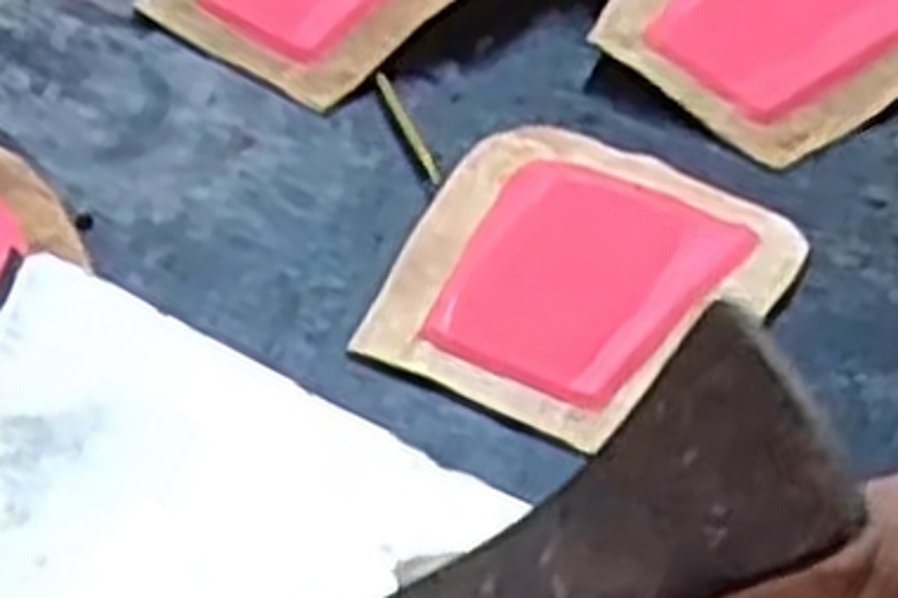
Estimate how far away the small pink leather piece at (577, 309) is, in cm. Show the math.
Edges: (456, 163), (773, 310)
Actual size ≈ 7.9 cm
Size in the image = √((773 - 456)² + (310 - 163)²) = 349 px
Focal length ≈ 1740 px
Distance from the camera = focal length · actual size / size in the image = 1740 · 7.9 / 349 = 39.4 cm
